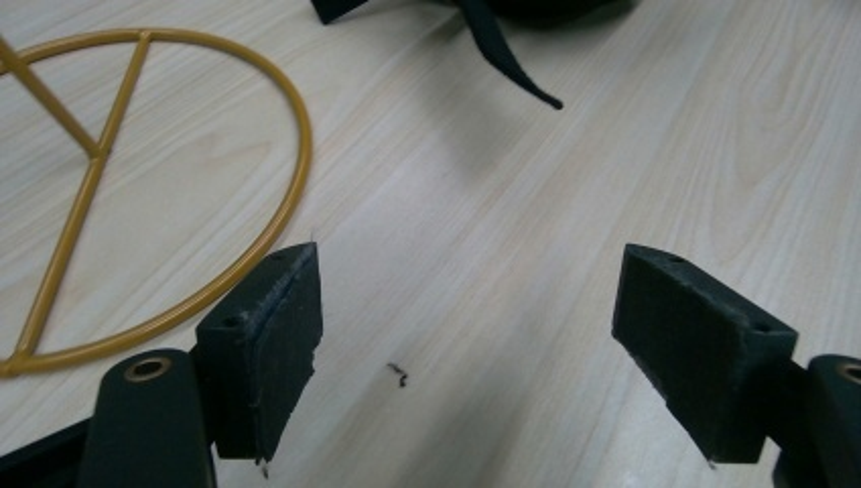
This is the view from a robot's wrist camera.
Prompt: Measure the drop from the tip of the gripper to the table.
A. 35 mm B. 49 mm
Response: A

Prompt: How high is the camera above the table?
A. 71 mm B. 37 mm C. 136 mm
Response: C

